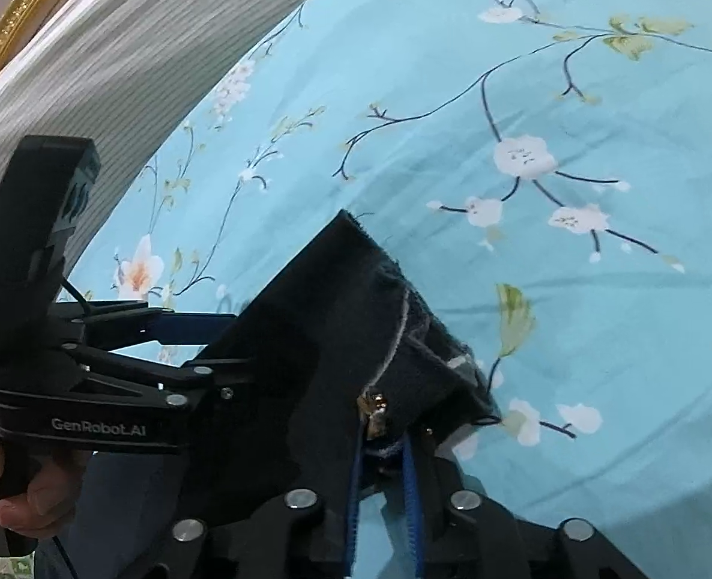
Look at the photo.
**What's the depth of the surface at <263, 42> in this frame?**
0.371 meters

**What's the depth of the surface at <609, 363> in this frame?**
0.102 meters

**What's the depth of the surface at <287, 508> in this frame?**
0.072 meters

